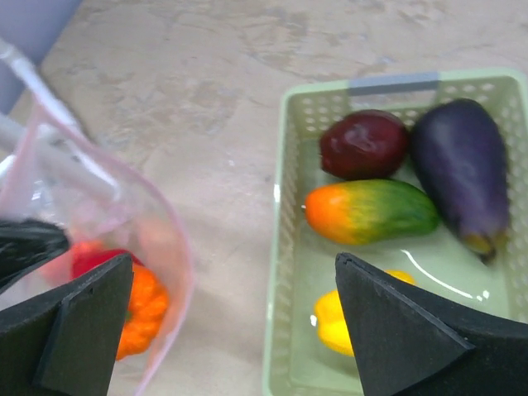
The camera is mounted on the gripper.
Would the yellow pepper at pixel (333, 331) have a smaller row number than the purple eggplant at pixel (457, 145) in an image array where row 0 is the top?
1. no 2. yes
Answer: 1
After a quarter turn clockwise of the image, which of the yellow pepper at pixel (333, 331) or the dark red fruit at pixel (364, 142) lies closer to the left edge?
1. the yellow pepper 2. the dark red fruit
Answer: 1
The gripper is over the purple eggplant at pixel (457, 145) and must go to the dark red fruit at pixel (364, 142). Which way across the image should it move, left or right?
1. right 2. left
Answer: 2
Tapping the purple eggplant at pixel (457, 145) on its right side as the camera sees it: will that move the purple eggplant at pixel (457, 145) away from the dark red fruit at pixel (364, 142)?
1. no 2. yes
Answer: 1
